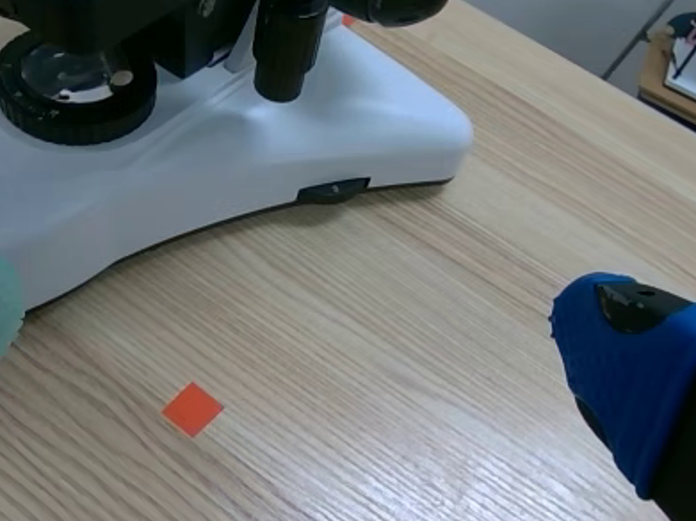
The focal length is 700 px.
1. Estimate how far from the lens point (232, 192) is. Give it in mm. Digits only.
335
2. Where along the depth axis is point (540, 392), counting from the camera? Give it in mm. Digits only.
353
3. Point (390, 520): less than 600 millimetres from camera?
Yep.
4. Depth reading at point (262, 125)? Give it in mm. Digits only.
331
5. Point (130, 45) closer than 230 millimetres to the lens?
Nope.
